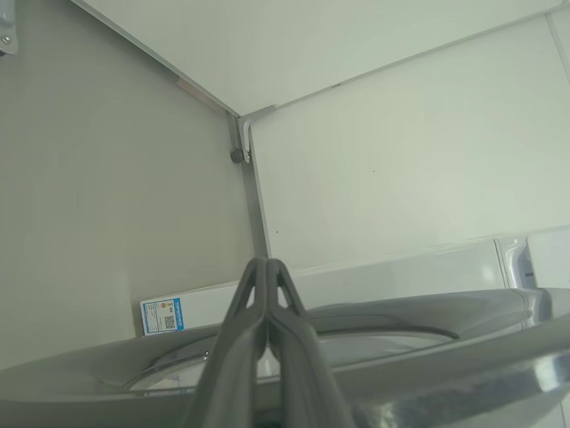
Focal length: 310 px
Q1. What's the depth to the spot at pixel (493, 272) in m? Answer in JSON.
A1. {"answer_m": 0.329}

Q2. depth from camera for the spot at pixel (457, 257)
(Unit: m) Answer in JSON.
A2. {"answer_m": 0.346}

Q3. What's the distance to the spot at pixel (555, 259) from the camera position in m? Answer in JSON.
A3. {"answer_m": 0.301}

